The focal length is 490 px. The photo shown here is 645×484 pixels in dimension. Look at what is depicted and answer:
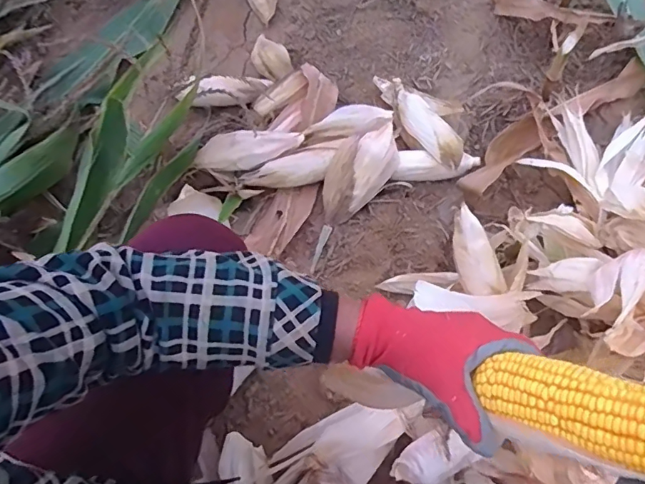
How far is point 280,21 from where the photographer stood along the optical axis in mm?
1095

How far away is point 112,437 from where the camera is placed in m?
0.47

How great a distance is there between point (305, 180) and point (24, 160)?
0.48m

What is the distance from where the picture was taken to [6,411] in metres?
0.27

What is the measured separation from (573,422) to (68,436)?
1.356 feet

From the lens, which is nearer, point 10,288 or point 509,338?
point 10,288

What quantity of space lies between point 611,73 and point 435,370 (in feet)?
3.00

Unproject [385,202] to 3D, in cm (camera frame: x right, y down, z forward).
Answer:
(11.3, -7.0, 86.8)

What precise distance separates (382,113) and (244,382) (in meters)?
0.52

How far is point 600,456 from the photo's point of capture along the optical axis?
0.28 meters

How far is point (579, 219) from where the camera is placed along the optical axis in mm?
759

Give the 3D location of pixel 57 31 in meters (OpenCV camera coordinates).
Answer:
(-0.578, -0.461, 1.136)

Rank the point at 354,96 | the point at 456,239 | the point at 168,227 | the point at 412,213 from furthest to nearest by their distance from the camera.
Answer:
the point at 354,96
the point at 412,213
the point at 456,239
the point at 168,227

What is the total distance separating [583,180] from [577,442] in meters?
0.66

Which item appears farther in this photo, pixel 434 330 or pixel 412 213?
pixel 412 213

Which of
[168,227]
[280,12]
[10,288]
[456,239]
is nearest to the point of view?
[10,288]

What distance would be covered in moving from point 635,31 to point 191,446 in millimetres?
1022

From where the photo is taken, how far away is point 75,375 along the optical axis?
0.31 m

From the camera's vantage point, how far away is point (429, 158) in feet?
2.76

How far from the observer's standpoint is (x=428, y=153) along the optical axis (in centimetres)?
84.3

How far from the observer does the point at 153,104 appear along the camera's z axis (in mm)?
836

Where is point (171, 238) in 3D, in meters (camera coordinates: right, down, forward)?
(-0.141, -0.003, 0.478)

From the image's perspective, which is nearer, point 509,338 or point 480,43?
point 509,338
